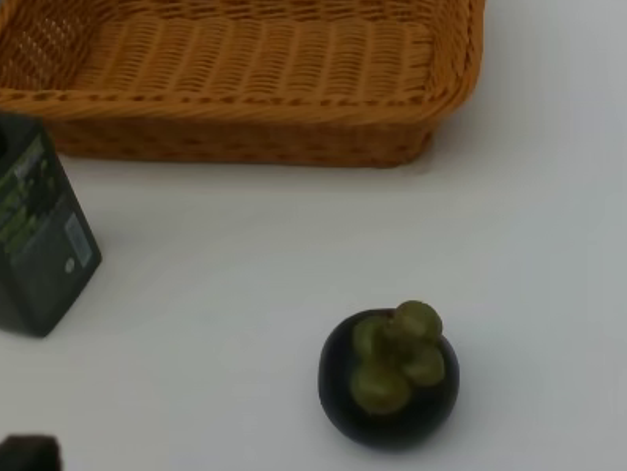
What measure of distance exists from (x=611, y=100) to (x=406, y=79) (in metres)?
0.132

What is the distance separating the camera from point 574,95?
1.941 ft

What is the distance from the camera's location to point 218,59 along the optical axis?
668mm

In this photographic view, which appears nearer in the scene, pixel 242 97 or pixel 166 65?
pixel 242 97

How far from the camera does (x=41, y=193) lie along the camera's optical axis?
0.472 metres

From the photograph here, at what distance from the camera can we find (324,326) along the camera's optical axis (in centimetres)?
48.8

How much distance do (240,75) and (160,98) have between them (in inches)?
4.90

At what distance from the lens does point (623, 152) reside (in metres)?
0.550

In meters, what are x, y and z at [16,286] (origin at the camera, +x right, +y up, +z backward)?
(-0.144, -0.025, -0.474)

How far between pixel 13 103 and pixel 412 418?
0.302 metres

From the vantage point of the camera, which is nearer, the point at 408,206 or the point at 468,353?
the point at 468,353

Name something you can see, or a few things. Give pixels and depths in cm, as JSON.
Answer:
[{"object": "mangosteen", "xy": [389, 375], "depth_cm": 40.3}]

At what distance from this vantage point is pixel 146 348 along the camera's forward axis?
493 millimetres

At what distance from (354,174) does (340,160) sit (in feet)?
0.040

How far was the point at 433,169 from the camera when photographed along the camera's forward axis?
0.559 metres

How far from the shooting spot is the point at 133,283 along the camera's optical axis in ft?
1.726

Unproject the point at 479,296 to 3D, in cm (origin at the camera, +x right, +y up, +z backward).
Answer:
(8.6, -3.2, -48.9)

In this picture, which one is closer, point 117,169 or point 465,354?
point 465,354
